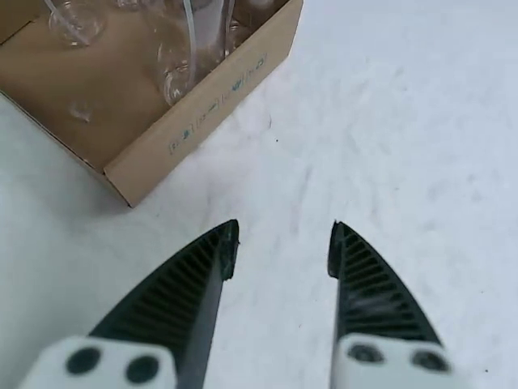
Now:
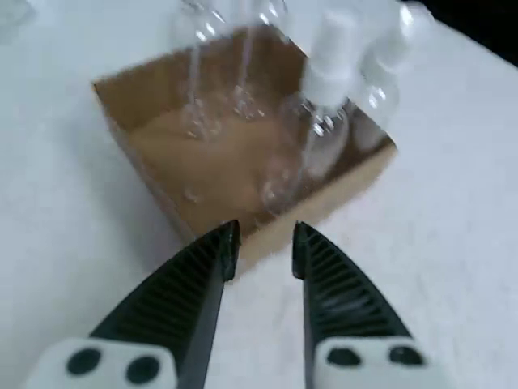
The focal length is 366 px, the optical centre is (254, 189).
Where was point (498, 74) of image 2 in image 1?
out of view
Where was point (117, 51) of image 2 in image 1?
out of view
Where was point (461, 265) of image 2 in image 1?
[392, 117]
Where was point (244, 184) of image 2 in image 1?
[141, 86]
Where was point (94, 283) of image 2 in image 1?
out of view
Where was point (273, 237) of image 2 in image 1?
[177, 137]
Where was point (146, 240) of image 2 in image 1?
[42, 176]
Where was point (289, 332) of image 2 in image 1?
hidden
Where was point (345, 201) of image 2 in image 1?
[258, 78]
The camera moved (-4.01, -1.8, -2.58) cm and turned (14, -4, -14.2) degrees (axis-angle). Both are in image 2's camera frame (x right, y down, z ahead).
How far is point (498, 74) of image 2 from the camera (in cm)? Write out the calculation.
In image 1: out of view, so can't triangulate
Depth by eye ≈ 42.1 cm
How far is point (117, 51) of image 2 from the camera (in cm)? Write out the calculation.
In image 1: out of view, so can't triangulate
Depth by eye ≈ 37.7 cm
